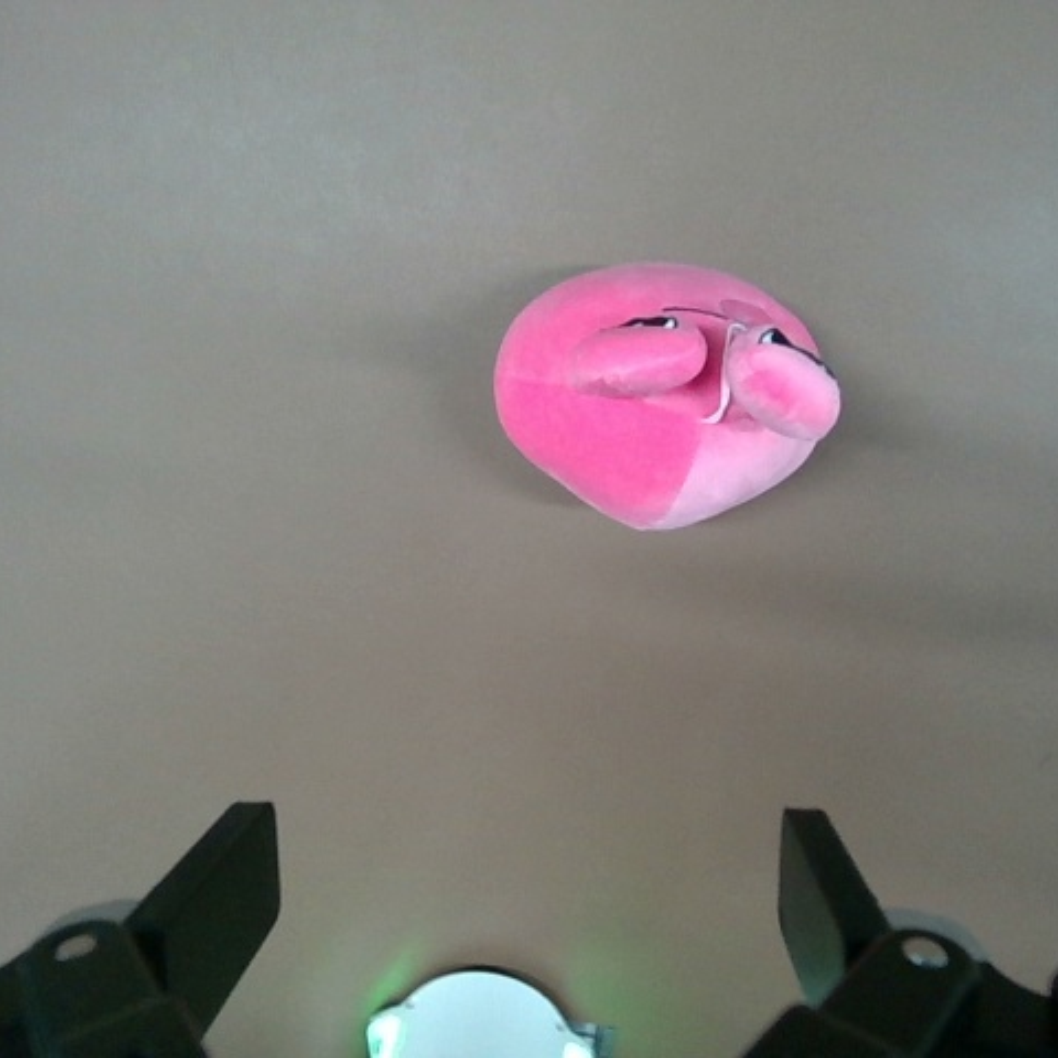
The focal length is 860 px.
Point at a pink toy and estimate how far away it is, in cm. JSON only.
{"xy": [657, 386], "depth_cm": 36.8}
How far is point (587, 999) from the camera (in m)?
0.674
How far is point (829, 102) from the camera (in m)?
0.505
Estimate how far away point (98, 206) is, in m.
0.531
